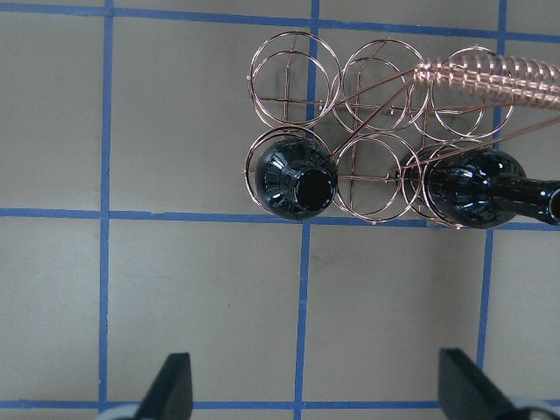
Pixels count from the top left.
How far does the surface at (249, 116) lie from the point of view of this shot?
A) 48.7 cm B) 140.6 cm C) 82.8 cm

A

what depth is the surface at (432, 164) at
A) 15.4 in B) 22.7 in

A

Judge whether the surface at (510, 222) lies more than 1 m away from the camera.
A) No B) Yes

A

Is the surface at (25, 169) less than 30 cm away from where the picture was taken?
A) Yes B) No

B

